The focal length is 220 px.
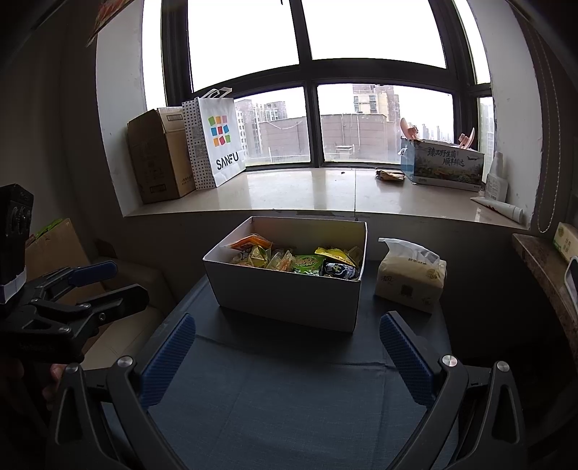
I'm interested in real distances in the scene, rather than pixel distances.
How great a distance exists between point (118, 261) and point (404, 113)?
161.4 centimetres

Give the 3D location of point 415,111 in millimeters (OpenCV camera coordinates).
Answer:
(601, -636, 741)

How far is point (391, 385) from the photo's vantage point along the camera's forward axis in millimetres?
263

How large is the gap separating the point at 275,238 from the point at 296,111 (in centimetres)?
72.7

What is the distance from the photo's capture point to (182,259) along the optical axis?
2.544 ft

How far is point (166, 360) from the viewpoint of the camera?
0.07 m

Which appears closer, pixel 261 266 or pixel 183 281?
pixel 261 266

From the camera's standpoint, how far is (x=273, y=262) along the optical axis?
0.46m

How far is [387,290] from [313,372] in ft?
0.71

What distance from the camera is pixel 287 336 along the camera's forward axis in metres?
0.38

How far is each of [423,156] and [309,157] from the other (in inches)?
22.17

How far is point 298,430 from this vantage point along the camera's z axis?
0.23 metres

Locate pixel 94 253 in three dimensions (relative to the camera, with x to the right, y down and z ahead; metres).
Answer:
(-1.191, 0.022, 1.009)

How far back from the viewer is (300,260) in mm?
485

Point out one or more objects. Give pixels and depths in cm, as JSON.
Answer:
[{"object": "tissue pack", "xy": [410, 278], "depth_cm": 36.3}, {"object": "white open box", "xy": [289, 297], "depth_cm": 36.8}, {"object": "dark blue-grey table", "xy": [289, 398], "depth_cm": 27.7}]

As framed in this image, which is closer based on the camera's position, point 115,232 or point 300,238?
point 300,238

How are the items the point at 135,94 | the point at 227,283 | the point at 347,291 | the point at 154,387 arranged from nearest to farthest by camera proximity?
1. the point at 154,387
2. the point at 347,291
3. the point at 227,283
4. the point at 135,94

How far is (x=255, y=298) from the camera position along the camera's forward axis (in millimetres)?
403
